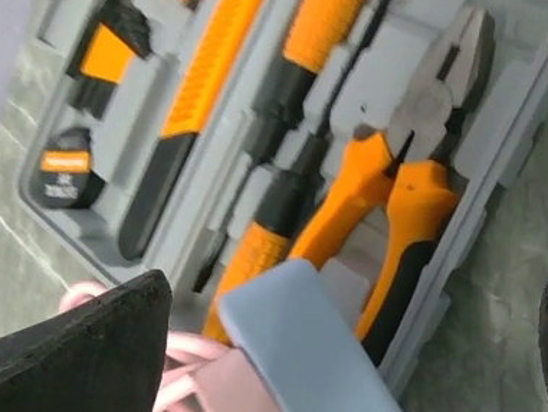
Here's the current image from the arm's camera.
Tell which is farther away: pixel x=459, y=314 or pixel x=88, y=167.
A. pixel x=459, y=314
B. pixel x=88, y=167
B
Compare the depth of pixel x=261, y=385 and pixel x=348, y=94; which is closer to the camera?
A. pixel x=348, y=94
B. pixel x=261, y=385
B
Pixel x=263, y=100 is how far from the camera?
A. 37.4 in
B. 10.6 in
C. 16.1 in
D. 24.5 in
B
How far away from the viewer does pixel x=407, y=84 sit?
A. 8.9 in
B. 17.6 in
A
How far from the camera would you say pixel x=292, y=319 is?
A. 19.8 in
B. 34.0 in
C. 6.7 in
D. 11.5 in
C
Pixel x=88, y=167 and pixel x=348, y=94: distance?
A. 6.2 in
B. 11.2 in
A
